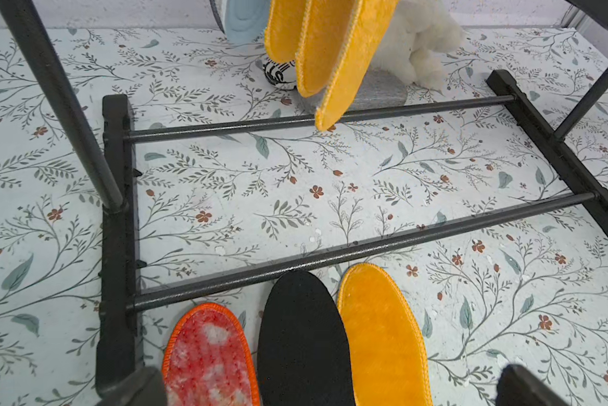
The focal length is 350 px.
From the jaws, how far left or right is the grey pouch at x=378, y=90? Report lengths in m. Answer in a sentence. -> Centering the tool tip on the grey pouch at x=378, y=90 calls for a sideways translation of 0.054 metres to the right.
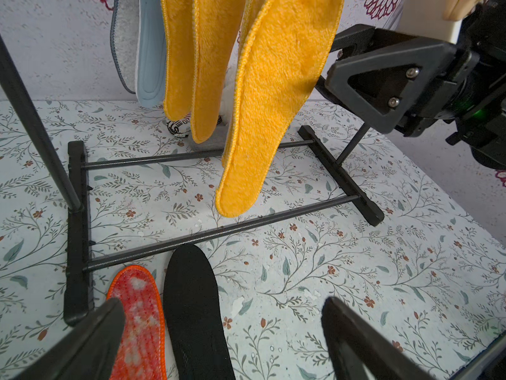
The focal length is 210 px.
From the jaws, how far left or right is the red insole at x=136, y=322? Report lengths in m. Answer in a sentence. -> Centering the tool tip on the red insole at x=136, y=322 calls for a sideways translation of 0.039 metres to the left.
